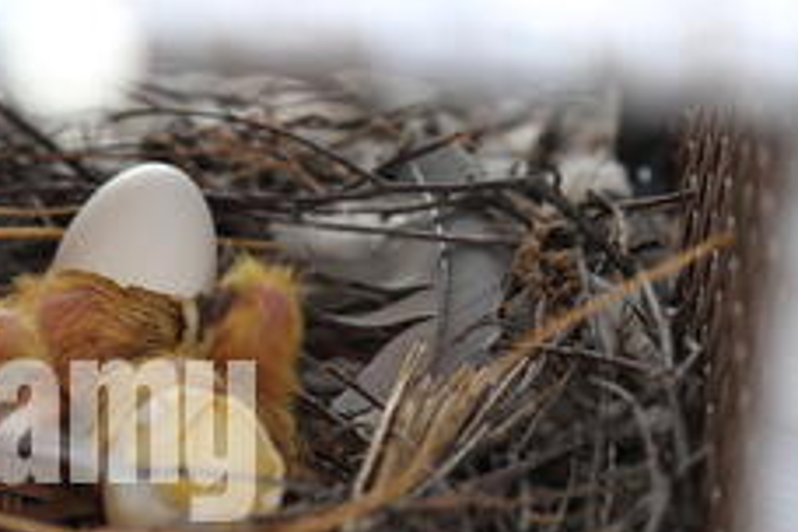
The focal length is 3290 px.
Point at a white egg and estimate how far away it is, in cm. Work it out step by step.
Position in the image: (145, 232)
Edge pixels: (68, 225), (215, 239)
Span in the image = √((215 - 68)² + (239 - 225)²) = 148 px
Actual span ≈ 2.9 cm
Depth = focal length · actual span / span in the image = 3290 · 2.9 / 148 = 64.5 cm
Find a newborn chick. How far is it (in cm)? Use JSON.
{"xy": [64, 327], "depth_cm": 62.7}
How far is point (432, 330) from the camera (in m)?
0.663
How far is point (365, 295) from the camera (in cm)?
68.7
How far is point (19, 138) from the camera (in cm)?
72.0
